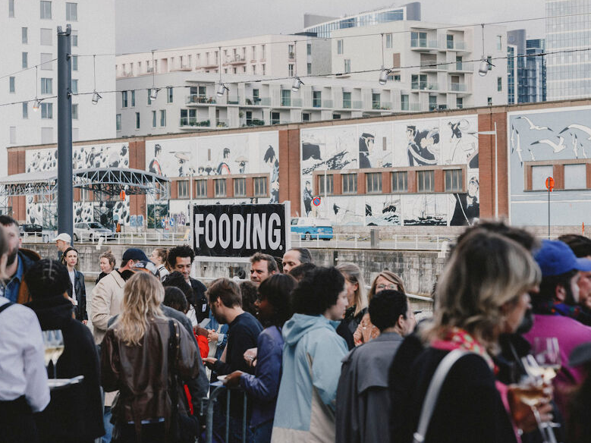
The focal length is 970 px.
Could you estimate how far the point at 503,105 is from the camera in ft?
181

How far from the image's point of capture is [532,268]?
10.4ft

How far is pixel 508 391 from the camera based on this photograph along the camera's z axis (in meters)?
3.17

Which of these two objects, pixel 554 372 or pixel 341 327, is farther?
pixel 341 327

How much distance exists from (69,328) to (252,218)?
5.85 meters

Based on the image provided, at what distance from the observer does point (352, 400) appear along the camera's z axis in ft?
15.9

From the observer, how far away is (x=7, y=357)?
422cm

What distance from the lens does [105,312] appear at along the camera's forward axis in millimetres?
9538

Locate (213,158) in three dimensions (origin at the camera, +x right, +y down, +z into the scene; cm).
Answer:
(-577, -441, 6807)

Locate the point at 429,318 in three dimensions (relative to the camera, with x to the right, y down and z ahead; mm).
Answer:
(497, 362, 3653)

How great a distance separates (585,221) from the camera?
168 ft

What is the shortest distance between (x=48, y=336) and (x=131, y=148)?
6912 centimetres

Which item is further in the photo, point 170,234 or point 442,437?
point 170,234

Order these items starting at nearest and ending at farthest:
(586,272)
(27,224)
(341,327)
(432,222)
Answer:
(586,272) → (341,327) → (432,222) → (27,224)

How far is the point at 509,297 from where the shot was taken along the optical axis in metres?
3.13

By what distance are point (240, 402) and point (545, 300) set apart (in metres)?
3.36

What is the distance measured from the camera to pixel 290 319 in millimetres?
5719

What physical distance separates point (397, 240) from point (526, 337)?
49669mm

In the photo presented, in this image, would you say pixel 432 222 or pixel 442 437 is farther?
pixel 432 222

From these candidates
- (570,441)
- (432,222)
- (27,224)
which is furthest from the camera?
(27,224)

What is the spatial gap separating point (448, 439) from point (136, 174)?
62470 millimetres

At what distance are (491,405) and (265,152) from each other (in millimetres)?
62213

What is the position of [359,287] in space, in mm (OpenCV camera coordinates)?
(474, 490, 7309)
